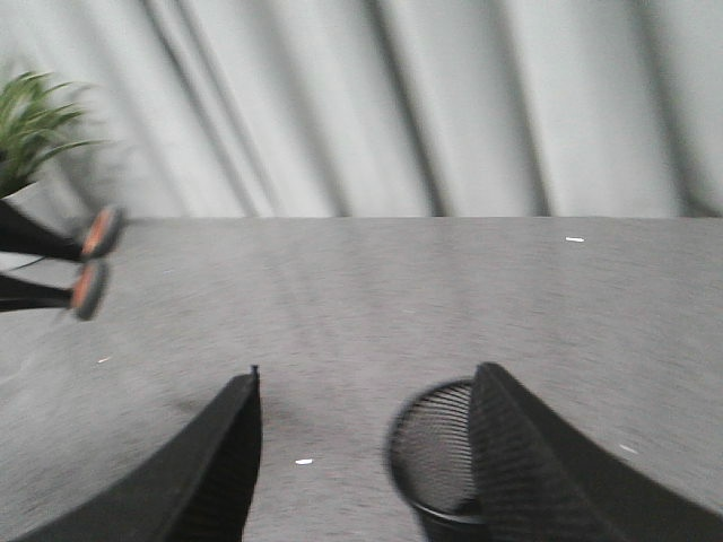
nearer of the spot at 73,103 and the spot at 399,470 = The spot at 399,470.
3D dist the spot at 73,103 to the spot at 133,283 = 41 cm.
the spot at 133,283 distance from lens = 82 cm.
